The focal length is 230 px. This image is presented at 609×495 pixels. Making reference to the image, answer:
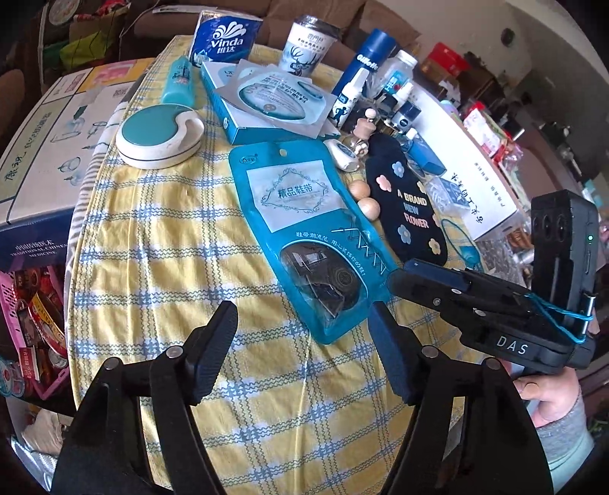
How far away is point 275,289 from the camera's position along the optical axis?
151mm

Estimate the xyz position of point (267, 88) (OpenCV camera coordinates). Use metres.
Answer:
(-0.040, -0.177, 0.221)

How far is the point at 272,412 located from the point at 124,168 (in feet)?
0.67

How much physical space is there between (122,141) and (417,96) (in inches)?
21.67

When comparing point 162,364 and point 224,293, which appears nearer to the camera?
point 162,364

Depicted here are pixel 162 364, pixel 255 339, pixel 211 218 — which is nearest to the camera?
pixel 162 364

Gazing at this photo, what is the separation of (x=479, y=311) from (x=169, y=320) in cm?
17.2

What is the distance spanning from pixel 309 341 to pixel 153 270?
107 millimetres

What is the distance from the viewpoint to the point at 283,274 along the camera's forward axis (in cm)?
15.5

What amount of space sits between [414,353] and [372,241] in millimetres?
133

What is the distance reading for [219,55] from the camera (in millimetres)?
241

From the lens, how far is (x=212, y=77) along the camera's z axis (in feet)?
0.70

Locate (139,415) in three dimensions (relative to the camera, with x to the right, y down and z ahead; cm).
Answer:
(-5.9, 6.2, 5.2)

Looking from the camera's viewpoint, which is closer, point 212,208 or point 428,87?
point 212,208

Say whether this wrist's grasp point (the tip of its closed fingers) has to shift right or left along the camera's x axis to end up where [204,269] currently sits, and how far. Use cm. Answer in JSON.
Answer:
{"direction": "left", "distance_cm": 6.1}

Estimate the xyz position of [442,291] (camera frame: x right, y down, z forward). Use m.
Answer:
(0.085, 0.028, 0.123)

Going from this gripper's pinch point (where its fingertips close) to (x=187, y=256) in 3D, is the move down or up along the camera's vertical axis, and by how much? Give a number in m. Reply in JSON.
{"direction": "up", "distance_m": 0.028}

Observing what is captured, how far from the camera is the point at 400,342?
0.08m

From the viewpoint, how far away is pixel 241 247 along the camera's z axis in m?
0.15

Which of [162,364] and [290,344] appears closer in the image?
[162,364]

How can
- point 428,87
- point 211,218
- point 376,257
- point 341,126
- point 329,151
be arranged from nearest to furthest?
point 211,218 → point 376,257 → point 329,151 → point 341,126 → point 428,87

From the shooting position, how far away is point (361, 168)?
0.26 meters

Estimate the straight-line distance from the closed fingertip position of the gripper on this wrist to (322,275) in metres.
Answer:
0.04

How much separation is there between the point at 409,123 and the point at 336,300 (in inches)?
14.21

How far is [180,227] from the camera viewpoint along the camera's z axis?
141 millimetres

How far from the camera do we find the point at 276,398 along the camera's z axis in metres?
0.11

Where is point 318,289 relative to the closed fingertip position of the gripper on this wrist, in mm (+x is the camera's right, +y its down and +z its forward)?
(11, -6, 24)
